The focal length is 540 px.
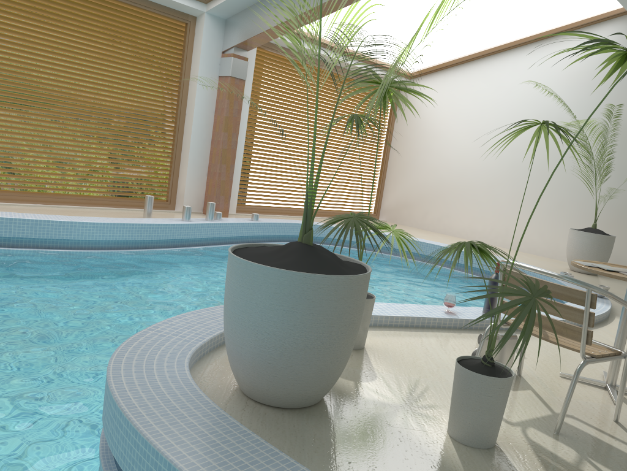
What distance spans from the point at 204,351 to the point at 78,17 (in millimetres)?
6366

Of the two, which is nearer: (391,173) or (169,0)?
(169,0)

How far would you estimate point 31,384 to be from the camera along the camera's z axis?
2.81m

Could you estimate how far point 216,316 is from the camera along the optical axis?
330 centimetres

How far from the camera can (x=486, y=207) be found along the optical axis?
35.1 feet

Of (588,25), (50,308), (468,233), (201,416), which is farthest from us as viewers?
(468,233)

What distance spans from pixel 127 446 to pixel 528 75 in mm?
10133

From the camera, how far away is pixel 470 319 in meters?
4.17

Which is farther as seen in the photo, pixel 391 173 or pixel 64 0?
pixel 391 173

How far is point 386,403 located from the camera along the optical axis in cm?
261

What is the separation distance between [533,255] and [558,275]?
7.89 m

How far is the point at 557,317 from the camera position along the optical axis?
466 cm

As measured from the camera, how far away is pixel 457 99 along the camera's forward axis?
36.6 feet

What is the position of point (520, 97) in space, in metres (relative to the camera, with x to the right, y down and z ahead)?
(3.90, -2.59, 10.25)

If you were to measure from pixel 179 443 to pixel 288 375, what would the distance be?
57cm

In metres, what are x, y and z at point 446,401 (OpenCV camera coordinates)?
(0.67, 0.84, 2.74)

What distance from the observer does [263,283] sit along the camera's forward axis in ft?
7.25

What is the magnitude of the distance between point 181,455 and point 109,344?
193 cm

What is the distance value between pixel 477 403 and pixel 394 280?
475 centimetres

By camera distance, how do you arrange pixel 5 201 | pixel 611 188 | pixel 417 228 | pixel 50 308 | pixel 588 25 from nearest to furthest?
1. pixel 50 308
2. pixel 5 201
3. pixel 611 188
4. pixel 588 25
5. pixel 417 228

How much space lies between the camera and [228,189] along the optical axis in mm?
8736

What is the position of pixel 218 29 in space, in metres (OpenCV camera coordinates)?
(-1.46, -3.18, 8.39)

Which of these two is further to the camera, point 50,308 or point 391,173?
point 391,173
